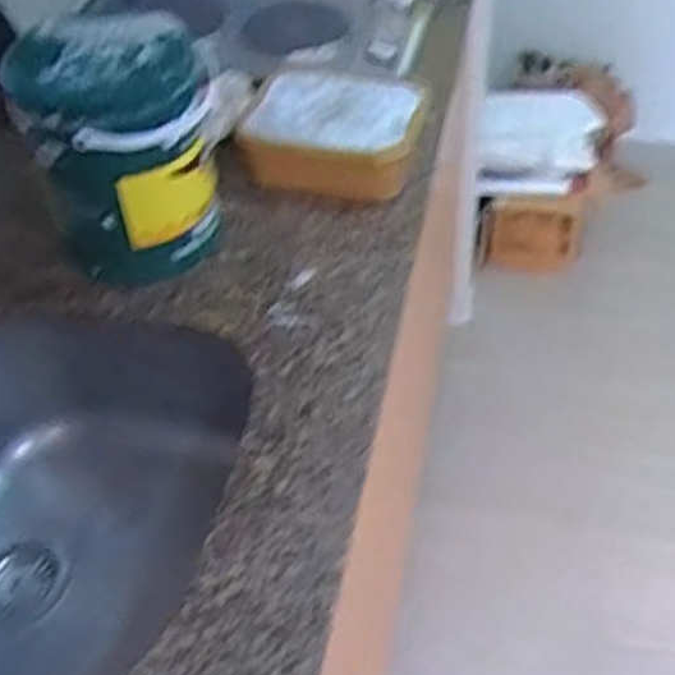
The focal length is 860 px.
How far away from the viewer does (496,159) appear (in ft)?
6.33

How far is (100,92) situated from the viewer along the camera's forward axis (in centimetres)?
79.4

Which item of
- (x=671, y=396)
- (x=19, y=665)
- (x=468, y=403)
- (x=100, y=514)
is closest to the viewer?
(x=19, y=665)

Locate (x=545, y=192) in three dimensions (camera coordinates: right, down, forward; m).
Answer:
(0.491, -0.343, 2.024)

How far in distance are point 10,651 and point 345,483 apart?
1.473 feet

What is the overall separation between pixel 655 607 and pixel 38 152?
4.462 feet

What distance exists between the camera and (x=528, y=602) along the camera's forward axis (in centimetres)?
155.9

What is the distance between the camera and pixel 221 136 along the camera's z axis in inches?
38.55

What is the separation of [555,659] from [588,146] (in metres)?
1.17

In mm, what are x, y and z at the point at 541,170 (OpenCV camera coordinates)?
(469, -384, 1972)

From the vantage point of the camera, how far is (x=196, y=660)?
60.0 cm

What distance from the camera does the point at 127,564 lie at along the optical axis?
944 millimetres

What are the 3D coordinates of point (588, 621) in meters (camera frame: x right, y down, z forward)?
(0.456, 0.516, 1.551)

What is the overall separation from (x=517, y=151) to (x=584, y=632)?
103.6 cm

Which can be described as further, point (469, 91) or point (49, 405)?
point (469, 91)

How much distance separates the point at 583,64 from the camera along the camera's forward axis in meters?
2.30

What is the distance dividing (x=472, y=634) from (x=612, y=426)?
27.59 inches

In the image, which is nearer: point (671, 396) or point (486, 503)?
point (486, 503)

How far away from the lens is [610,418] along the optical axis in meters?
2.00

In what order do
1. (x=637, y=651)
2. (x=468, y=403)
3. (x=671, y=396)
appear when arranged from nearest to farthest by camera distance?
(x=637, y=651)
(x=468, y=403)
(x=671, y=396)

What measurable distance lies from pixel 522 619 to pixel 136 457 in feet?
2.84

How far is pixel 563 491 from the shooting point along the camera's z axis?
175.2 centimetres
